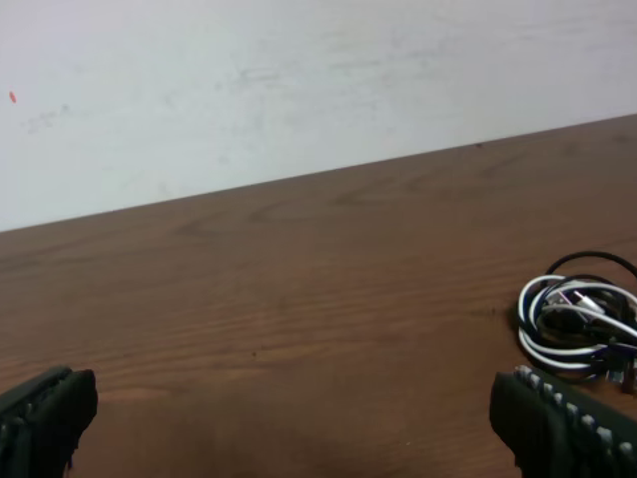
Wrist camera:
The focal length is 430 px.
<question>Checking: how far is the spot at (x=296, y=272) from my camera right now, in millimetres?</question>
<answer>Approx. 416 millimetres</answer>
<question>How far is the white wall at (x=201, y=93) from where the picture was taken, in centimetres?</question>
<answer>Approx. 53.5 centimetres</answer>
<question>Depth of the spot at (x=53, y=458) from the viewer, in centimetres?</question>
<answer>Approx. 8.2 centimetres</answer>
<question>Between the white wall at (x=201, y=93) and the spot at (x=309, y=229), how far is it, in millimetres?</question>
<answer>Approx. 226 millimetres</answer>
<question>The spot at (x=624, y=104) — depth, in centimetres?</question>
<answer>Approx. 69.2 centimetres</answer>
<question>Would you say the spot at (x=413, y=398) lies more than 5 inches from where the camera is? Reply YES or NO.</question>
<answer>YES</answer>
